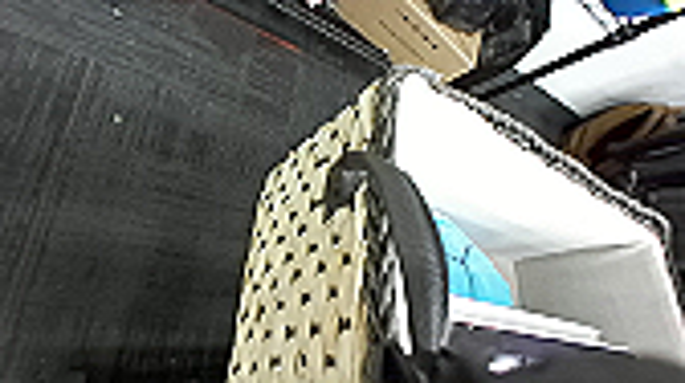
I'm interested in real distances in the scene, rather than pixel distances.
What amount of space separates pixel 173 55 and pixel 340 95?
0.450 m

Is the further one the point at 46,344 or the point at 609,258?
the point at 46,344

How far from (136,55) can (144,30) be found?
0.202 feet

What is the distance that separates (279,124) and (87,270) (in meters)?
0.516

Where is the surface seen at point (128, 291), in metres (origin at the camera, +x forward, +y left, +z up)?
(0.677, 0.390, -0.167)

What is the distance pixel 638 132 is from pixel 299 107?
1557 mm

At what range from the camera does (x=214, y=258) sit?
2.548 feet

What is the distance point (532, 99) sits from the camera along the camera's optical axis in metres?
1.629

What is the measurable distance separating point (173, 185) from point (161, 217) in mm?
72

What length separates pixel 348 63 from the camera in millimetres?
1095

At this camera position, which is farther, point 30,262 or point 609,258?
point 30,262

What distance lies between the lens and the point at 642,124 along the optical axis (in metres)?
1.589

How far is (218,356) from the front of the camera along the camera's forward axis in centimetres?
74.8

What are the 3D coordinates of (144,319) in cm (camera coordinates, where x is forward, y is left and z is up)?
(68.4, 36.3, -22.2)

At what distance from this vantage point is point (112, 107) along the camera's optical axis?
0.712 meters

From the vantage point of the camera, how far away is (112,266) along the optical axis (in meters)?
0.669

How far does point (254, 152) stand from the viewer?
2.861 feet

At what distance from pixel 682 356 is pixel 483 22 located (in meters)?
0.727

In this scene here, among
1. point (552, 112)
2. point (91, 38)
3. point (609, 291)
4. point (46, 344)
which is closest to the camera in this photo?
point (609, 291)

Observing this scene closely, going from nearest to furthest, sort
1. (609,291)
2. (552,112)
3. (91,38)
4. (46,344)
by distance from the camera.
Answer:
(609,291) → (46,344) → (91,38) → (552,112)

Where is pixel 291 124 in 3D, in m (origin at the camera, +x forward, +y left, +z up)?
(0.944, 0.119, 0.200)

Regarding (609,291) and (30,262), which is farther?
(30,262)

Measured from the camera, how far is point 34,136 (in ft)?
2.084
